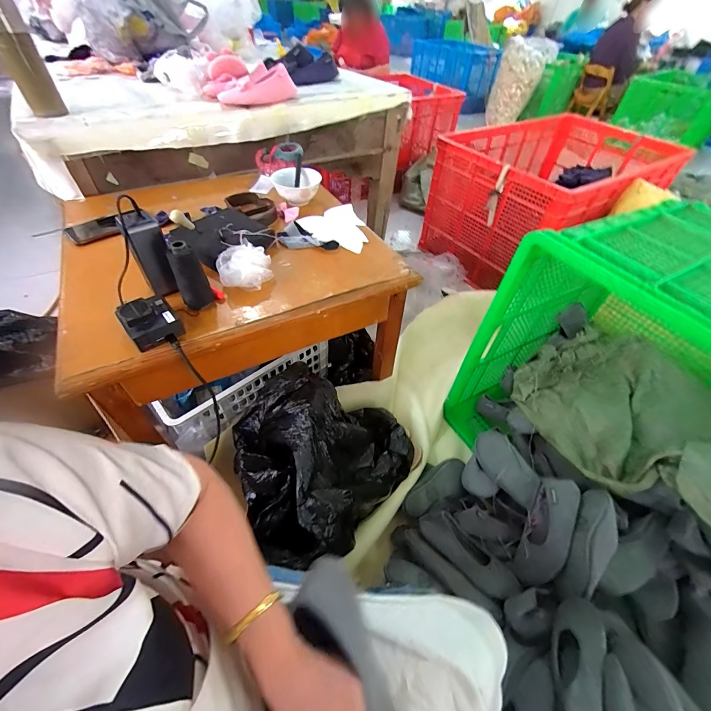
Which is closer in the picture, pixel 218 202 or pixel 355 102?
pixel 218 202

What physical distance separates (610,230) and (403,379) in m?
0.613

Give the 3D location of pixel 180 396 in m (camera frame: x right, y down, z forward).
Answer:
(-0.439, 0.102, 0.827)

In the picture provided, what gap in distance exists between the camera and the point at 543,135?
71.40 inches

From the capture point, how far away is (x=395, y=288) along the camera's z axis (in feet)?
2.184

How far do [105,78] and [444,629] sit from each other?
1716 millimetres

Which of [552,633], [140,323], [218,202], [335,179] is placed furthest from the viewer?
[335,179]

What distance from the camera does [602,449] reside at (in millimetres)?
832

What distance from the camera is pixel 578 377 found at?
3.173 ft

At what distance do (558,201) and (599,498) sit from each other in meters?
0.974

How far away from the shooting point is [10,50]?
0.739m

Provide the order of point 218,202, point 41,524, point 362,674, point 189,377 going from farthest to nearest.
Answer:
1. point 218,202
2. point 189,377
3. point 362,674
4. point 41,524

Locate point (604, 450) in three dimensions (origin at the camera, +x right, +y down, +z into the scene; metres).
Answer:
(0.624, 0.237, 0.826)

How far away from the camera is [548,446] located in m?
0.934

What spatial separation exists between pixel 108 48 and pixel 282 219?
115.3cm

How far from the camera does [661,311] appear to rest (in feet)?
1.574

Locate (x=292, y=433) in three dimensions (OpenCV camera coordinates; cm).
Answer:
(-12.3, 15.1, 64.4)

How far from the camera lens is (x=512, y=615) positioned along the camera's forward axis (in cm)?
66.5

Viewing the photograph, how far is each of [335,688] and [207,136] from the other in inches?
44.26

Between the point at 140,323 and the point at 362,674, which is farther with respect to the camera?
the point at 140,323

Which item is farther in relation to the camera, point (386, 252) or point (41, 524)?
point (386, 252)

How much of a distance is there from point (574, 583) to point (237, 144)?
4.365 feet

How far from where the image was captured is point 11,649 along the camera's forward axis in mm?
157
